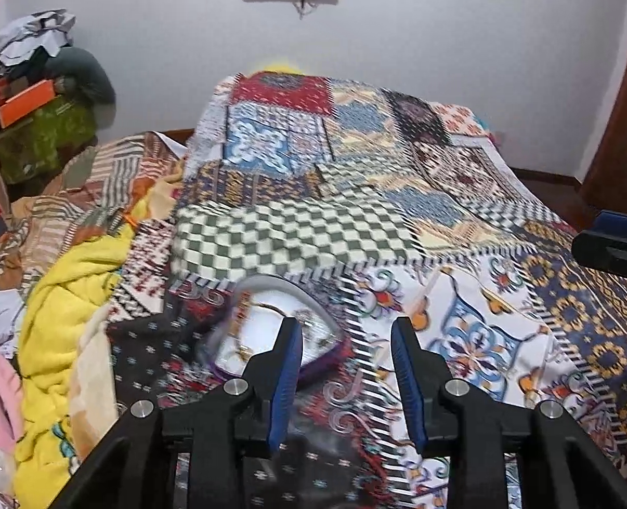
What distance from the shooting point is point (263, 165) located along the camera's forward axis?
0.55m

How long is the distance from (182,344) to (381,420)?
16.4 centimetres

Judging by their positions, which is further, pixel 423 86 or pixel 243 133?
pixel 423 86

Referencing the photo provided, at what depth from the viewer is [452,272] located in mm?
292

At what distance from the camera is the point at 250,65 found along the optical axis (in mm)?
1277

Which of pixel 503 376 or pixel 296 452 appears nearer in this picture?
pixel 296 452

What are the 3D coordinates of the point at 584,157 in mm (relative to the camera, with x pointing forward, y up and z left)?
(1620, 712, -1952)

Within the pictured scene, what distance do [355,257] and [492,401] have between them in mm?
236

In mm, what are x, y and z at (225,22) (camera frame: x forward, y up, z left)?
(1111, 1024, 424)

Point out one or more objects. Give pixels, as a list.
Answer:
- yellow blanket [61, 307]

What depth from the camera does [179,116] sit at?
141.6 centimetres

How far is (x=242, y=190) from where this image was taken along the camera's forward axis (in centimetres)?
51.1

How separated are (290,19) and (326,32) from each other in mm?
175

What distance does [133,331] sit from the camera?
25.1 centimetres

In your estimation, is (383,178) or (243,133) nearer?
(383,178)

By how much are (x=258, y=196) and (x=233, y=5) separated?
1174 millimetres

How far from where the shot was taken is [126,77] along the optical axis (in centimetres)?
120.8

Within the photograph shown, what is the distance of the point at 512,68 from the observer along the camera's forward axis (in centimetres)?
126.4
